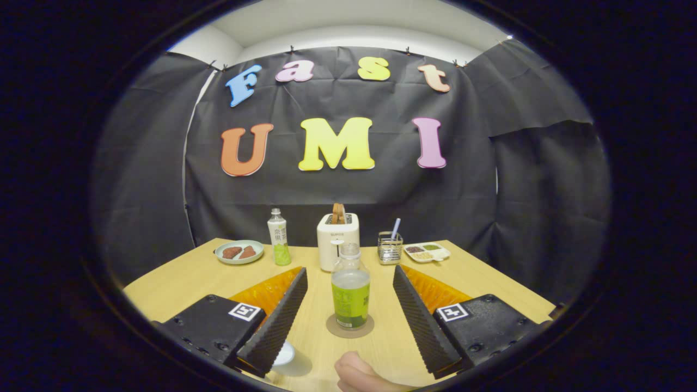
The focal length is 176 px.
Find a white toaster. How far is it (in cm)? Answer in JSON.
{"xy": [338, 239], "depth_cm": 47.9}
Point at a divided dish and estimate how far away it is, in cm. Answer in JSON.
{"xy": [426, 252], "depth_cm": 59.5}
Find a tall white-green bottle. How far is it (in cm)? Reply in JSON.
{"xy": [278, 236], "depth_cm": 50.9}
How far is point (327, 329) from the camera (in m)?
0.244
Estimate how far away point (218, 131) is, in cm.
69.1
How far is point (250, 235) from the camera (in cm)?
75.5
